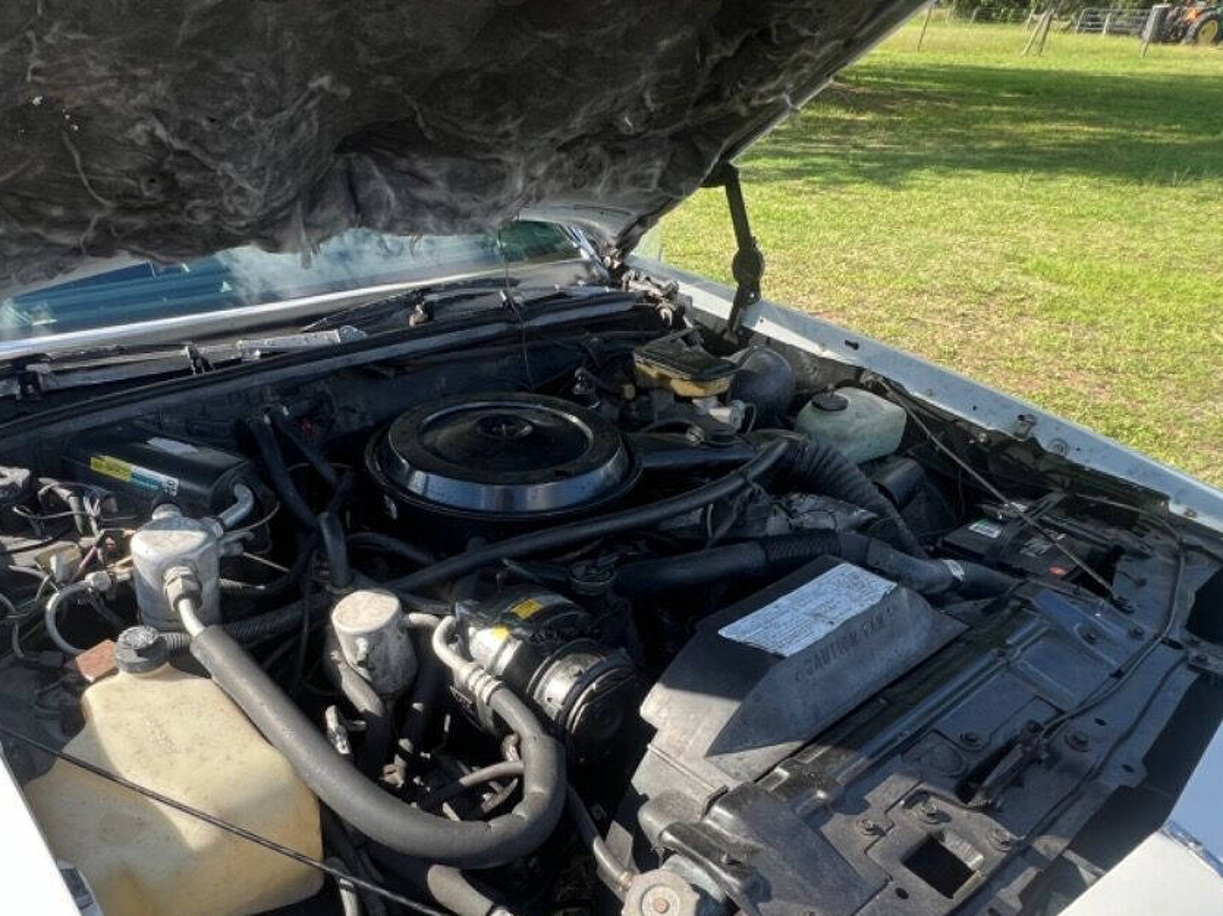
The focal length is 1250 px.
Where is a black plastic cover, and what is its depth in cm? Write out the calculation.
Pixel: (777, 679)
Edge pixels: (635, 776), (912, 592)
Size in the image = √((912 − 635)² + (776 − 592)²) = 333 px
Real size ≈ 35.0 cm
Depth = focal length × real size ÷ size in the image = 1250 × 35.0 ÷ 333 = 131.4 cm
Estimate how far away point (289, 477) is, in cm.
164.4
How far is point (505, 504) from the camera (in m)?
1.490
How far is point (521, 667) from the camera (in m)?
1.296
